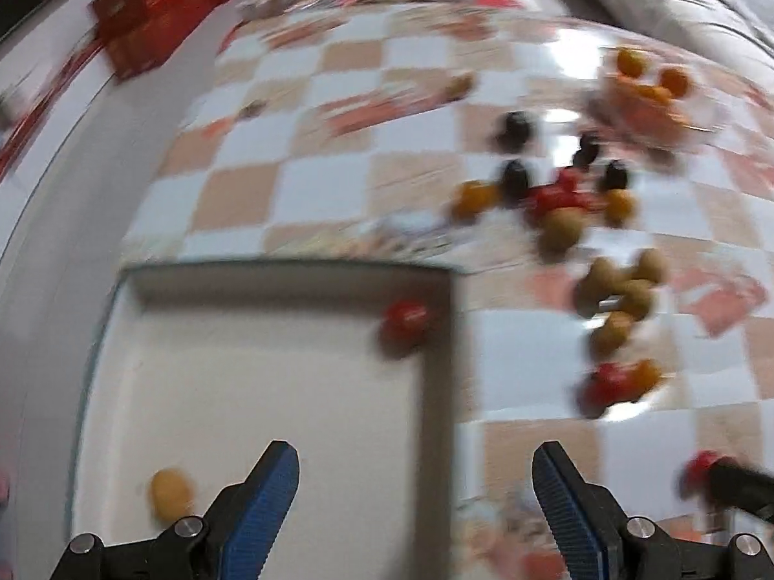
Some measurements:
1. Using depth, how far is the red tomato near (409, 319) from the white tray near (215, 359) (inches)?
4.6
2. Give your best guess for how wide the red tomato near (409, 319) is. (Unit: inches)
0.9
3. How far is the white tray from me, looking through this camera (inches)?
8.4
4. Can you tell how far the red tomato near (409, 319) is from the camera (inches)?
7.9
